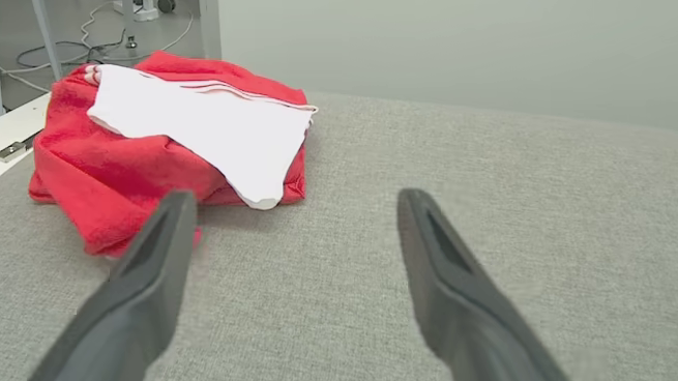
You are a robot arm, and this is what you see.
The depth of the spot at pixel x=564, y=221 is 337 millimetres.
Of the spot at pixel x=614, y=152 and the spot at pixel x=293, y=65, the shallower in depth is the spot at pixel x=614, y=152.
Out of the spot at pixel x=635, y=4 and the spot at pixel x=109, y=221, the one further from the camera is the spot at pixel x=635, y=4.
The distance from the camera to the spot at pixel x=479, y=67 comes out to 713 millimetres.
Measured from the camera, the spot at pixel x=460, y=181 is 367 millimetres away.
